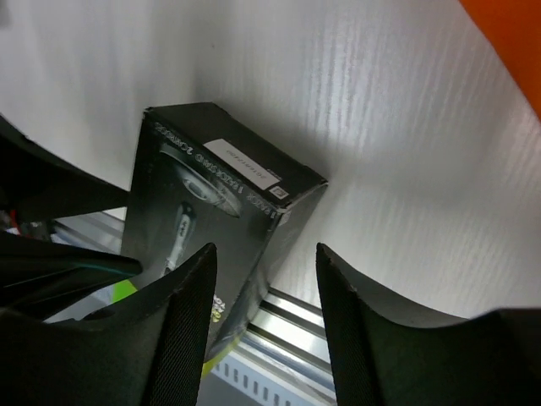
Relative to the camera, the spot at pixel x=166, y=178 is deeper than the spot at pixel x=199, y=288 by seven centimetres.
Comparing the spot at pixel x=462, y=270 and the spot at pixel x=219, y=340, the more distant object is the spot at pixel x=219, y=340.
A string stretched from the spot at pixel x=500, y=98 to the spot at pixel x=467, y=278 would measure nine centimetres.
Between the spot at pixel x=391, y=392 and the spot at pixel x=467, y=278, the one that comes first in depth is the spot at pixel x=391, y=392.
